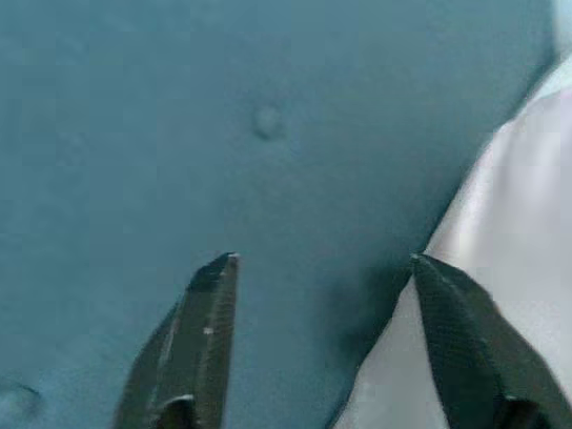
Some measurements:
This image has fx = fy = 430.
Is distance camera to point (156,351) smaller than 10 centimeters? Yes.
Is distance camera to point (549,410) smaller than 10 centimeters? Yes.
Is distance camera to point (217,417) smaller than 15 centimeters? Yes.
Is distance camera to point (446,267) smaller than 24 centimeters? Yes.
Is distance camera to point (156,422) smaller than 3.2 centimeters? No.
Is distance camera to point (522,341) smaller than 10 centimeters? Yes.
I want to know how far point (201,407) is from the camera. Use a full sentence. The camera sees point (201,407) at a depth of 7.2 centimeters.
